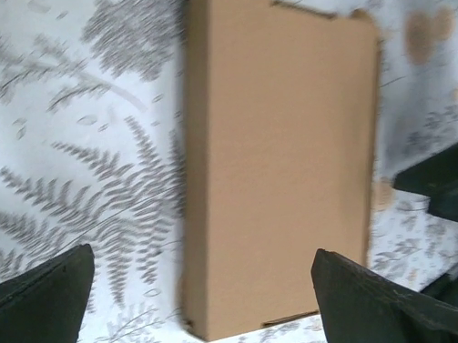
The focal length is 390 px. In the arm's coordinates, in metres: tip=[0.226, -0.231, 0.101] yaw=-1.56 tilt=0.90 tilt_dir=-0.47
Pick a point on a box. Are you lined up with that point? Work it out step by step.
Box: pixel (282, 60)
Going straight down, the gripper lands at: (124, 228)
Gap right in the picture ≈ 0.088 m
Gap up in the picture ≈ 0.099 m
Picture right, in the arm's axes = (cos(yaw), sin(yaw)) = (cos(-1.56), sin(-1.56)) = (0.011, -1.000)
Picture up, in the arm's axes = (-sin(yaw), cos(yaw)) = (1.000, 0.011)
Move = gap right · picture right + gap up · picture up = 0.088 · (0.011, -1.000) + 0.099 · (1.000, 0.011) = (0.100, -0.087) m
Target = tip + move = (0.226, -0.231) + (0.100, -0.087) = (0.326, -0.318) m
Distance to move = √(0.100² + (-0.087)²) = 0.133 m
Lined up (within 0.02 m)? 0.133 ≥ 0.02, so no
